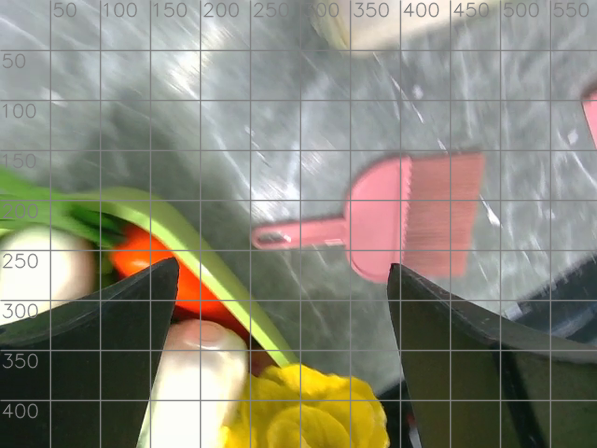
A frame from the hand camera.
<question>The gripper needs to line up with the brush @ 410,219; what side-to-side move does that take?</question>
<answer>right 104 millimetres</answer>
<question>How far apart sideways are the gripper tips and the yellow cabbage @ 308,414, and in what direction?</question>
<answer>right 14 millimetres</answer>
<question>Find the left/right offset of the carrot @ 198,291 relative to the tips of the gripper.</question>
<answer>left 63 millimetres</answer>
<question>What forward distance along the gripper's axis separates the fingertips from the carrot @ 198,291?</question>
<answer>44 millimetres</answer>
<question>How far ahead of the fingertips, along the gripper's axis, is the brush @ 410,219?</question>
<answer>128 millimetres</answer>
